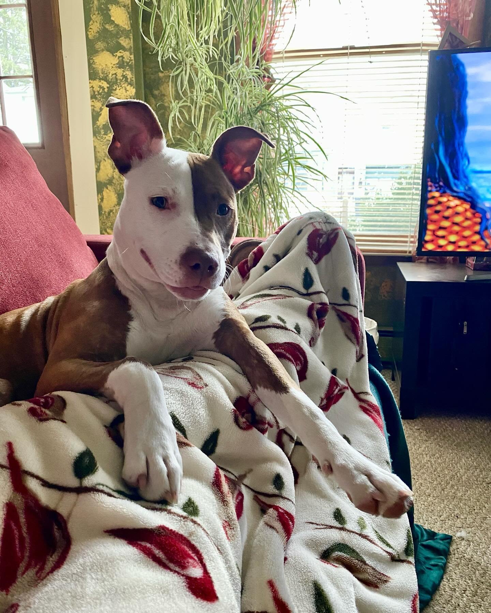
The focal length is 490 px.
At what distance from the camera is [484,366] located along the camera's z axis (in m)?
2.11

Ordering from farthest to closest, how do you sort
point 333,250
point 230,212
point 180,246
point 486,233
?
1. point 486,233
2. point 333,250
3. point 230,212
4. point 180,246

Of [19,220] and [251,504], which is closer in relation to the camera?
[251,504]

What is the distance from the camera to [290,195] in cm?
261

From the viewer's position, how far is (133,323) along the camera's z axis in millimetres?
917

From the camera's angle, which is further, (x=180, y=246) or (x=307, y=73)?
(x=307, y=73)

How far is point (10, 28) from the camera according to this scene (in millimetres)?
2586

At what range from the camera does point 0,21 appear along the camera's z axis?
102 inches

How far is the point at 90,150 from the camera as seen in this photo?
8.93 feet

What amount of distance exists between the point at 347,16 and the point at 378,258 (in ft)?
4.21

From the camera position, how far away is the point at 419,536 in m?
1.30

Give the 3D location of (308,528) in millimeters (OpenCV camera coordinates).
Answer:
(97, 344, 759)

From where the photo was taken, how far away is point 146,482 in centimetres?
54

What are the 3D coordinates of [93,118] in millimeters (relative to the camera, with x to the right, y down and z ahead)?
(-835, -1037, 2701)

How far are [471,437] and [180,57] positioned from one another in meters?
2.13

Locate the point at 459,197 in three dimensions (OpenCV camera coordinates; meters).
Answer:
(0.92, -0.47, 2.11)

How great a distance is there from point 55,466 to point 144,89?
8.83 feet

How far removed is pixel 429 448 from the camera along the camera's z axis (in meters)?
1.85

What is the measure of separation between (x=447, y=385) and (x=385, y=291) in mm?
794

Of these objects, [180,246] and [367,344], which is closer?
[180,246]

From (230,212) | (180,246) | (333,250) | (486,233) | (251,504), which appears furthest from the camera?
(486,233)

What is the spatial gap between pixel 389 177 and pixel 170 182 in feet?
6.85

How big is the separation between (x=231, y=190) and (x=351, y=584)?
0.75 m
